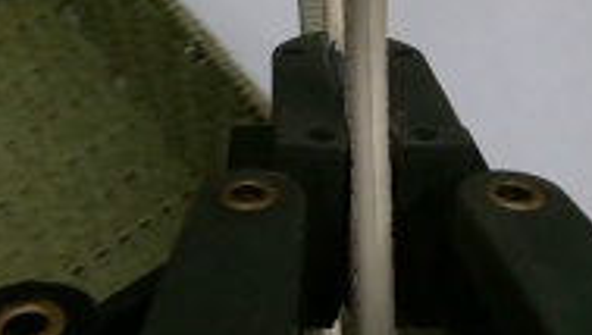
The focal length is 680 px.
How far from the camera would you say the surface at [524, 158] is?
Approx. 0.345 m.
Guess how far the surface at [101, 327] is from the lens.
Approx. 0.066 m.
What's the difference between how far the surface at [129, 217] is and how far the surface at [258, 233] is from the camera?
Approx. 0.237 m.
